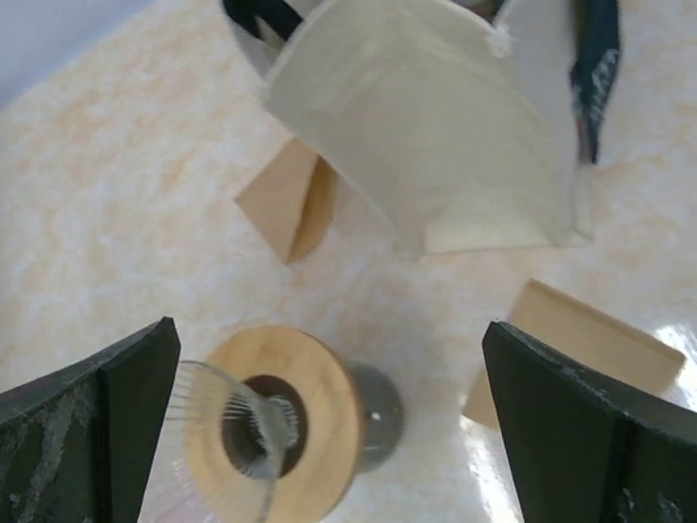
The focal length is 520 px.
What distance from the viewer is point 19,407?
0.083 meters

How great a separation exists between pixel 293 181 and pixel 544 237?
220mm

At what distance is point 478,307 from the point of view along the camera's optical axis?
0.411m

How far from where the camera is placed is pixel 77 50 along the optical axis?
2.271 feet

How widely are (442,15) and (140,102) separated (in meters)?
0.517

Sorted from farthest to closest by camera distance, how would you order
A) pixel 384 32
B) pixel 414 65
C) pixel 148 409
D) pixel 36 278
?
pixel 36 278 → pixel 414 65 → pixel 384 32 → pixel 148 409

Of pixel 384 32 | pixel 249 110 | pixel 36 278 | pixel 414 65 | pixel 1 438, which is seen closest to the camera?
pixel 1 438

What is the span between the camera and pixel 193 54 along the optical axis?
601 millimetres

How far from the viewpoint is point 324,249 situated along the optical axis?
1.564 ft

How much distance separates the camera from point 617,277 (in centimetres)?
37.7

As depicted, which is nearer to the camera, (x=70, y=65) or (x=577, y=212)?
(x=577, y=212)

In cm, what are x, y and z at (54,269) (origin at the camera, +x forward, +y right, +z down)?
(61.6, -35.5, 1.0)

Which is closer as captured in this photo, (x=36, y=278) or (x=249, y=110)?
(x=249, y=110)

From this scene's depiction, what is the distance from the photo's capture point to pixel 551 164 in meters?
0.257

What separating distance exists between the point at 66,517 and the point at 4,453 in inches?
0.93

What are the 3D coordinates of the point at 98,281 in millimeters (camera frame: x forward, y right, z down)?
(582, -285, 23)

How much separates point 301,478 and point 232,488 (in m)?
0.046

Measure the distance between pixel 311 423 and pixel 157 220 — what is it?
36.0 centimetres

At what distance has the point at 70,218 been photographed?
0.624 metres

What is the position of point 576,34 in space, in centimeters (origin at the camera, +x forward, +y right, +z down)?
(25.3, 11.2, -11.1)

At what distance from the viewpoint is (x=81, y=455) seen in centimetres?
9.2

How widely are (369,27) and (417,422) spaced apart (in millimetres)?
299

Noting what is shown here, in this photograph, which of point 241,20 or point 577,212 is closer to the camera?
point 241,20
